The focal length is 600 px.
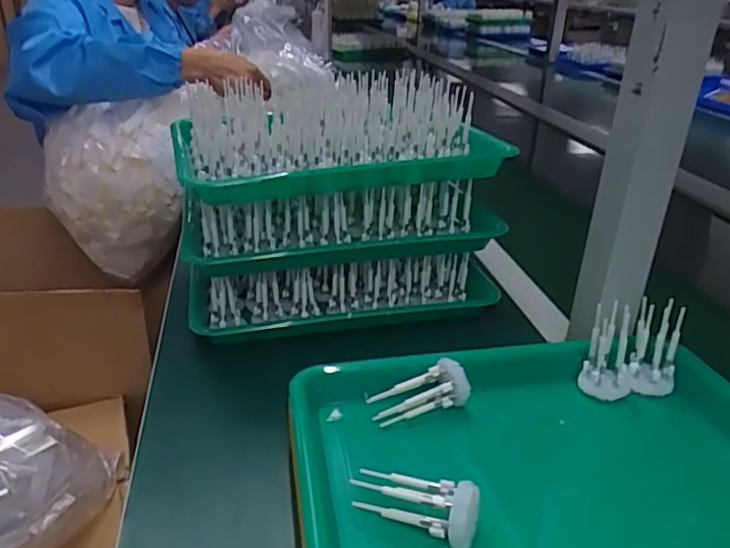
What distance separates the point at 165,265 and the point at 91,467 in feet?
1.39

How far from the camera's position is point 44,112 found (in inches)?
37.94

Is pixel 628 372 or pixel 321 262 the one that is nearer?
pixel 628 372

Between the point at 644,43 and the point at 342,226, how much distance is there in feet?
1.01

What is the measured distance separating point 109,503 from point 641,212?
2.121 feet

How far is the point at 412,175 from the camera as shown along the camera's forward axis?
574mm

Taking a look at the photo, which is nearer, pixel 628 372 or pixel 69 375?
pixel 628 372

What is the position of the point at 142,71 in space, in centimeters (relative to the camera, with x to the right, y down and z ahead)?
(-33.8, -30.6, 89.4)

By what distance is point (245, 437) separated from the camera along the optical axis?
500mm

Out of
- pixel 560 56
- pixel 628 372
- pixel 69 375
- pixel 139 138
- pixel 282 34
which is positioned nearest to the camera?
pixel 628 372

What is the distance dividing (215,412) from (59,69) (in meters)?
0.66

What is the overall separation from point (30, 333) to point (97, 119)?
35.8 centimetres

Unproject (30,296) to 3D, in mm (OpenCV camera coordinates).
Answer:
(-468, 32, 811)

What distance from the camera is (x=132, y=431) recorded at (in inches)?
32.62

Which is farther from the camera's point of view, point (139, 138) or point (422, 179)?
point (139, 138)

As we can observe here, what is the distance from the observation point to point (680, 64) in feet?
1.44

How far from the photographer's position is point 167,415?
51.4cm

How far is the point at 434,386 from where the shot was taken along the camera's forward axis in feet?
1.52

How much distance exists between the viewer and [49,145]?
1.01m

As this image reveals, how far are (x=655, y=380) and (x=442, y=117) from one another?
325 millimetres

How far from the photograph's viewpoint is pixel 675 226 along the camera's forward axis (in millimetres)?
1735

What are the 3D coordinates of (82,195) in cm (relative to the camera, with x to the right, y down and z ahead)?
(-45.8, -12.8, 94.9)

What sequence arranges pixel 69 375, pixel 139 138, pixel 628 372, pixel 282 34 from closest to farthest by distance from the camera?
pixel 628 372, pixel 69 375, pixel 139 138, pixel 282 34
